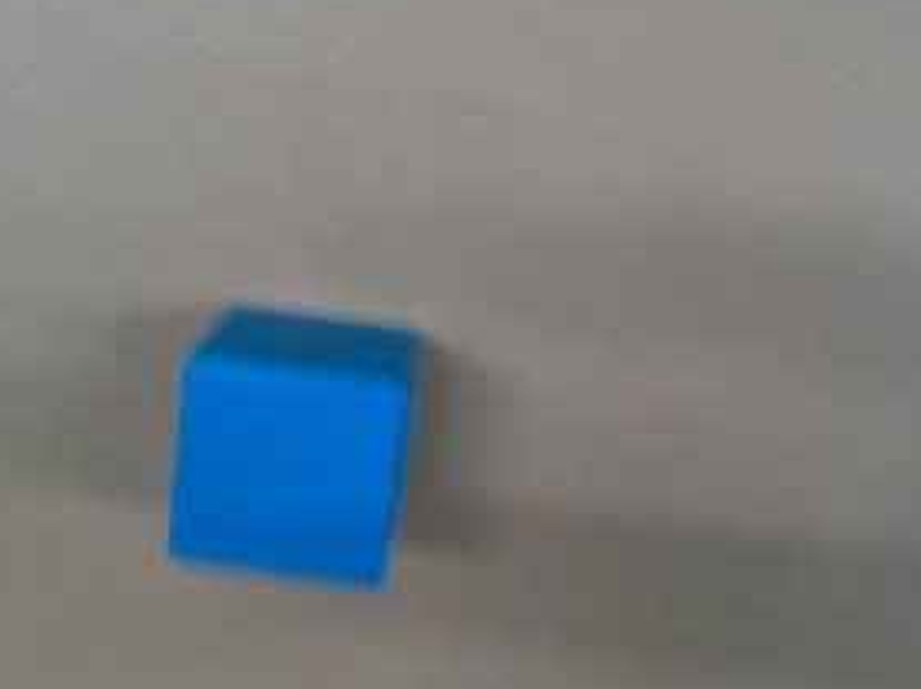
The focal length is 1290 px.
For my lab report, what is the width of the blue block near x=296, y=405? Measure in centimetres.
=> 5.1 cm
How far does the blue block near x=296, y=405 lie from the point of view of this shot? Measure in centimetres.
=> 28.4 cm
